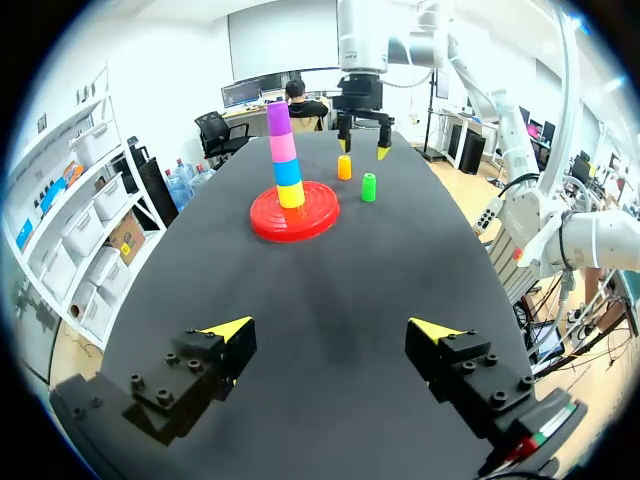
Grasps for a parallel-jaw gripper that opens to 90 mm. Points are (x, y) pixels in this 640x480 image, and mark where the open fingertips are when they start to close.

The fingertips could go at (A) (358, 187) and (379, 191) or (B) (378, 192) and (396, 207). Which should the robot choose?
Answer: A

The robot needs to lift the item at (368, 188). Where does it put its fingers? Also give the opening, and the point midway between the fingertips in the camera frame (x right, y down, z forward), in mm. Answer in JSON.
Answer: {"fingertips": [[357, 188], [380, 190]], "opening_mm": 46, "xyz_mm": [78, -110, 412]}

